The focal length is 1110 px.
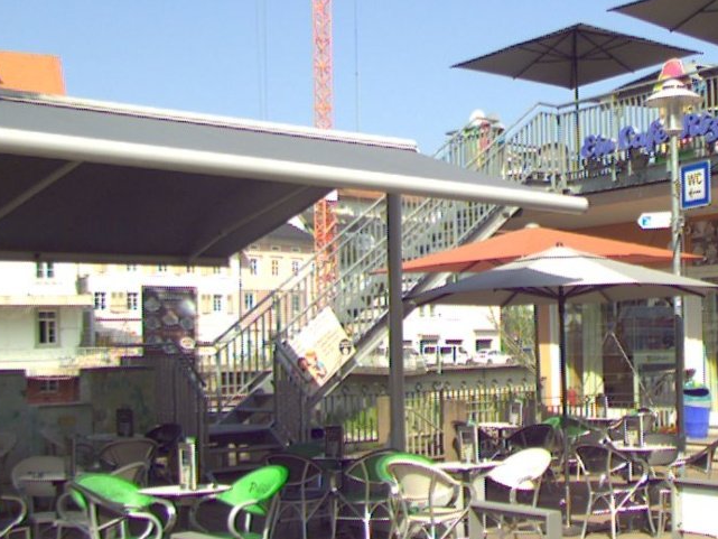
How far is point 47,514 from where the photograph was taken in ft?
27.7

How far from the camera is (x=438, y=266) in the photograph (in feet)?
48.4

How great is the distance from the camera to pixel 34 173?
9.73 m

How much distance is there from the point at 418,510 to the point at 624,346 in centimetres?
905

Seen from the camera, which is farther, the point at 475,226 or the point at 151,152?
the point at 475,226

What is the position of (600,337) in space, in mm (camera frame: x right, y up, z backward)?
(3887, -1053, -17479)

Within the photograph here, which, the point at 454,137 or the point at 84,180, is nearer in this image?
the point at 84,180

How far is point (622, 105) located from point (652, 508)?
680 centimetres

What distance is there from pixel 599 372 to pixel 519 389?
82.4 inches

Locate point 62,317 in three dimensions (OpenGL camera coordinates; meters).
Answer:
(-15.56, -2.56, -60.57)

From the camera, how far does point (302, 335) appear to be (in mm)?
13739

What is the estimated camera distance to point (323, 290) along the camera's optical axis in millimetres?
13978

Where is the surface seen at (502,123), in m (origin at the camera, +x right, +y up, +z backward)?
(2.39, 2.30, -18.39)

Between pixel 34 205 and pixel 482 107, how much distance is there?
9638 mm

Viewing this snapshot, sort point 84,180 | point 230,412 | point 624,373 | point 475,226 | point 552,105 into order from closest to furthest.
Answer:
point 84,180
point 230,412
point 475,226
point 552,105
point 624,373

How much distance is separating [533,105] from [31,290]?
47891mm

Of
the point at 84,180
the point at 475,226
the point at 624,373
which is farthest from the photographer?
the point at 624,373

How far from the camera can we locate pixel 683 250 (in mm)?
13214

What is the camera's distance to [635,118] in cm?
1552

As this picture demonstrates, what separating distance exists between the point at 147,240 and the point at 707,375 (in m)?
8.08

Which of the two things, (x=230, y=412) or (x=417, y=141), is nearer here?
(x=417, y=141)

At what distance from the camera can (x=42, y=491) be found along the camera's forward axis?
8.85 meters

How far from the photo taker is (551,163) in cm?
1931
